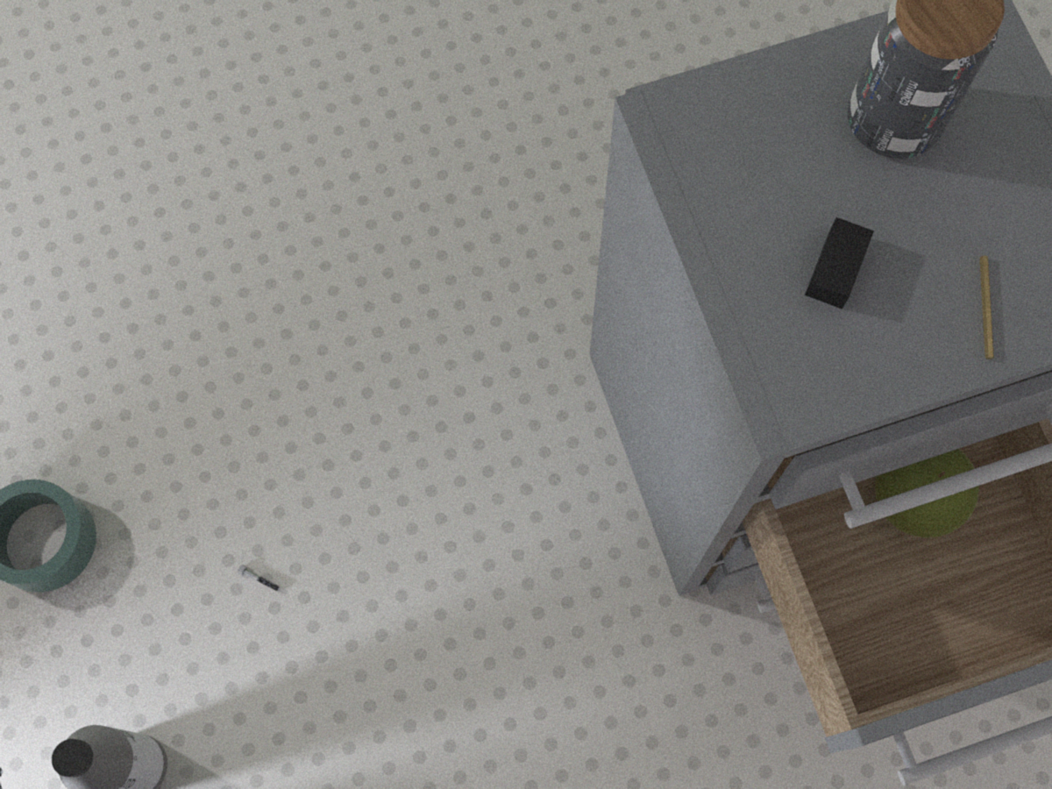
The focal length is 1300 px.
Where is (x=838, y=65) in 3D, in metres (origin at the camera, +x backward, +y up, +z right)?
(-0.874, 0.221, 0.210)

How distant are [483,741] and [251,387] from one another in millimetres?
429

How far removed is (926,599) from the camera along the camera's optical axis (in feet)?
3.287

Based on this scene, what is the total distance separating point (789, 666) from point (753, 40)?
694 mm

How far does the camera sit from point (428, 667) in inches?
49.26

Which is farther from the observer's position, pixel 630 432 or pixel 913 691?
pixel 630 432

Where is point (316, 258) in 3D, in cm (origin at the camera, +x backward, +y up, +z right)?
(-138.7, 14.6, -22.4)

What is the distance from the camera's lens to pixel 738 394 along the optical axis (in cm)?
80.2

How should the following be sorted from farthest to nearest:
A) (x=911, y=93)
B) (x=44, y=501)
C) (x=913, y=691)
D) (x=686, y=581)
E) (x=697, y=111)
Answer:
1. (x=44, y=501)
2. (x=686, y=581)
3. (x=913, y=691)
4. (x=697, y=111)
5. (x=911, y=93)

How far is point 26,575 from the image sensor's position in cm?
123.5

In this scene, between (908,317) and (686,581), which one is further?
(686,581)

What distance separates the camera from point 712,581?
1219 millimetres

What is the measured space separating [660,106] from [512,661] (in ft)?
1.974

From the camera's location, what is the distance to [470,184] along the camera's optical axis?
1.411 meters

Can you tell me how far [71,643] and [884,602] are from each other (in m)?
0.769

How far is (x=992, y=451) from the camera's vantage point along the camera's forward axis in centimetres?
103.8

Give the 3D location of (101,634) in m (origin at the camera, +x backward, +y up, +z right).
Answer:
(-1.265, -0.234, -0.414)

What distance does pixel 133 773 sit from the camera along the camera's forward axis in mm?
1129

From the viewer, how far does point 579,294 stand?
1.370 meters

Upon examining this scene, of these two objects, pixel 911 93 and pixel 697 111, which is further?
pixel 697 111

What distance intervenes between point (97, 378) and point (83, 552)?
0.622ft

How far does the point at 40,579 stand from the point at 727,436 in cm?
71.9

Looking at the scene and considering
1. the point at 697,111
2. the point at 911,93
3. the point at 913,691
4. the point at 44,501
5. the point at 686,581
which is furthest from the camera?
the point at 44,501
